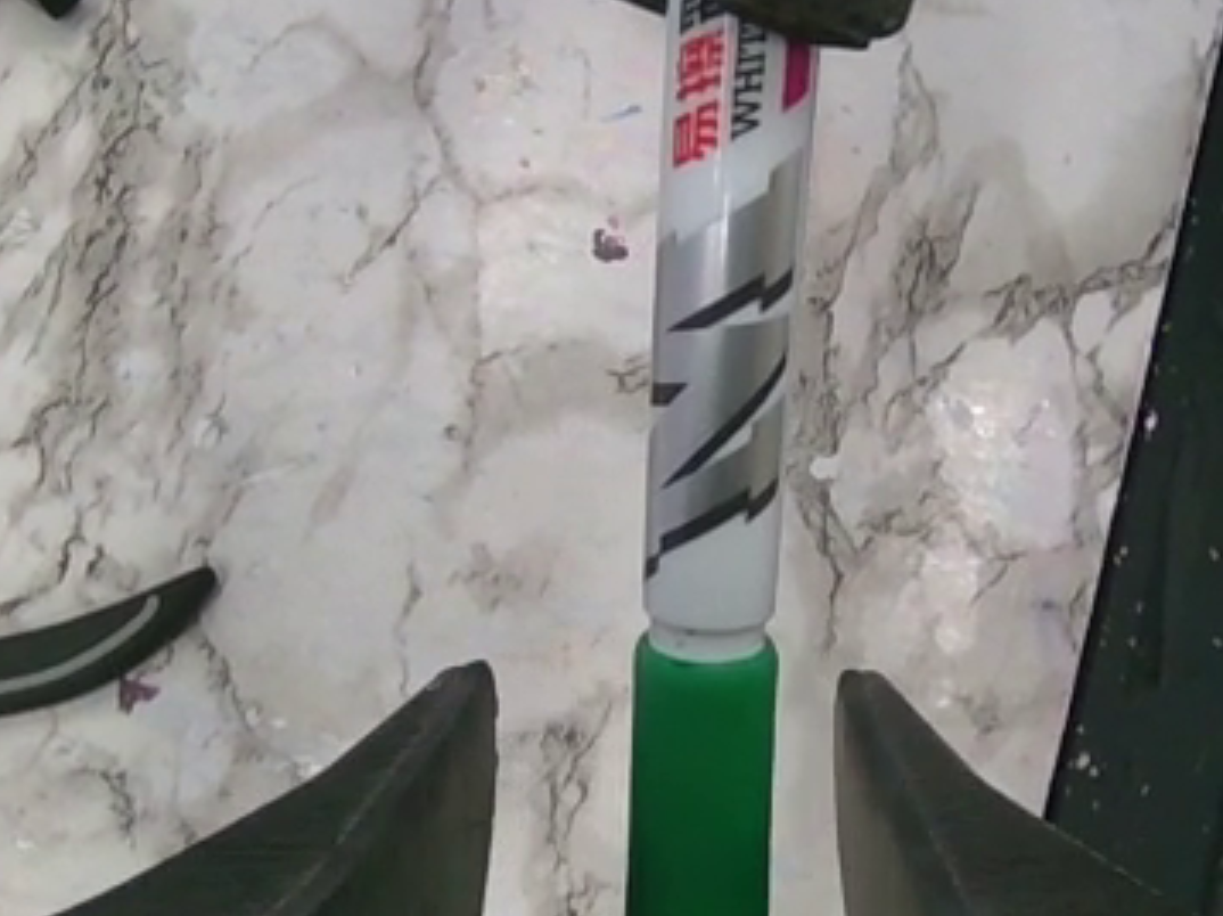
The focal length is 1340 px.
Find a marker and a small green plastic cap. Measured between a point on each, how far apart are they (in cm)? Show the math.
Marker: at (739, 80), depth ~ 8.4 cm
Small green plastic cap: at (702, 719), depth ~ 9.7 cm
Difference across the image ~ 4.2 cm
Depth difference = 9.7 - 8.4 = 1.3 cm
Total distance = sqrt(difference across the image**2 + depth difference**2) = sqrt(4.2**2 + 1.3**2) = 4.4 cm
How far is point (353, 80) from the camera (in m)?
0.334
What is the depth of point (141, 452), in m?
0.311
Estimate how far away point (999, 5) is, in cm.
35.9
